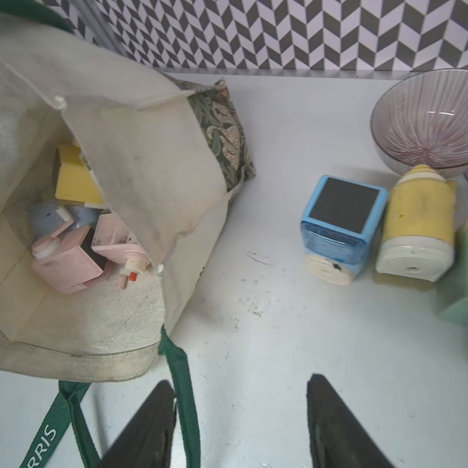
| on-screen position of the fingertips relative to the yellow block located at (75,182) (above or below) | below |
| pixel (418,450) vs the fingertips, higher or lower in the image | lower |
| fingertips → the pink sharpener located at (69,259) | 31.9 cm |
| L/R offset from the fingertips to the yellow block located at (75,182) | left 18.2 cm |
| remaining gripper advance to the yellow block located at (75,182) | 27.0 cm |
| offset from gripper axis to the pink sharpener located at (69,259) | left 19.4 cm / down 9.2 cm |
